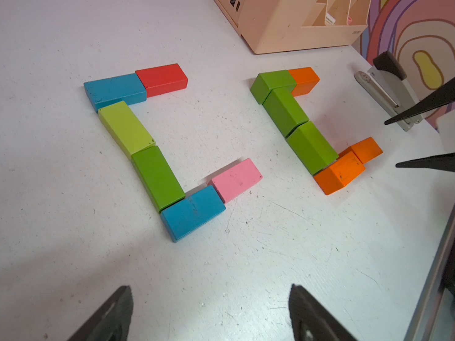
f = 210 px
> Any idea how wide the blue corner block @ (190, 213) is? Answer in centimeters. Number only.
2.8
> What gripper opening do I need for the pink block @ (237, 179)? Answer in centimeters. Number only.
2.9
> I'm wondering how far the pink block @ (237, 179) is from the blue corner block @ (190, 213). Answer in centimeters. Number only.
6.6
